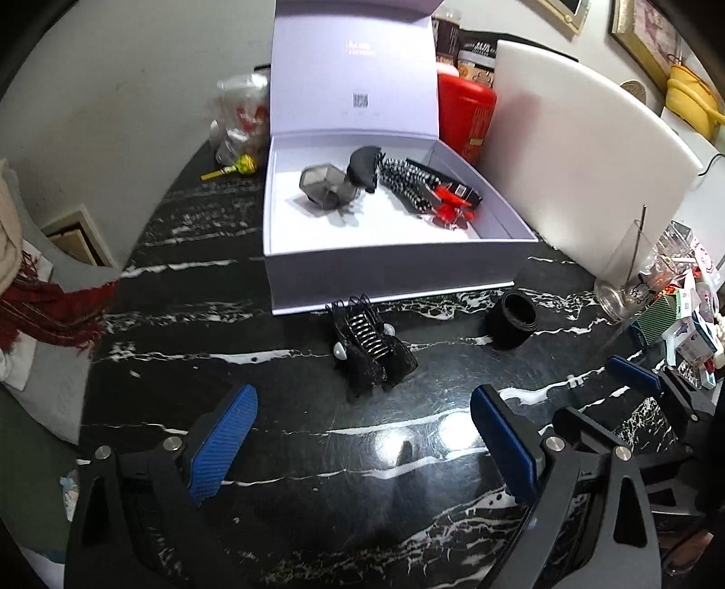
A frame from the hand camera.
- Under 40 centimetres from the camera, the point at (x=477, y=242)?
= yep
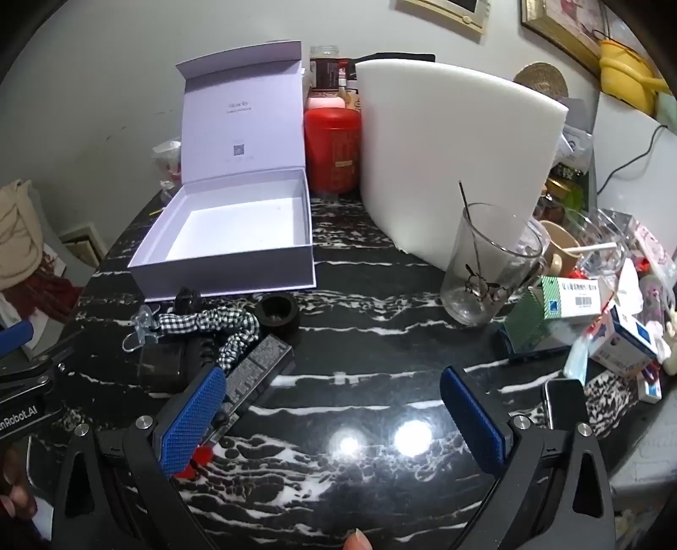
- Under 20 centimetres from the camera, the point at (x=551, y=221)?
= nope
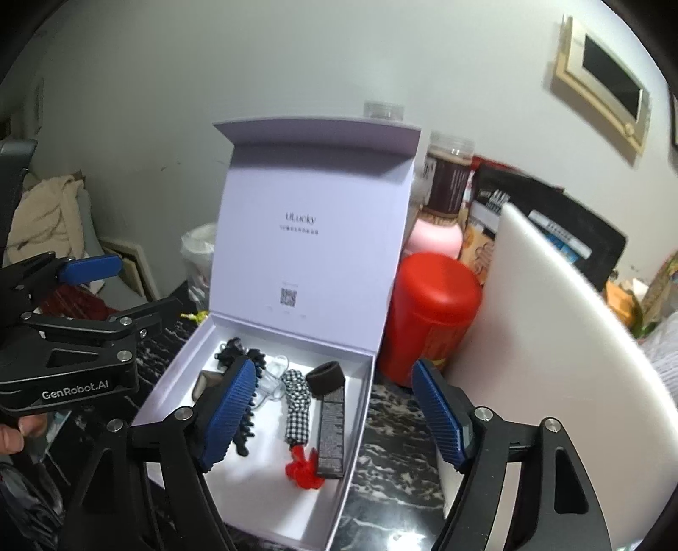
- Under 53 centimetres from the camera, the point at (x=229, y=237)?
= yep
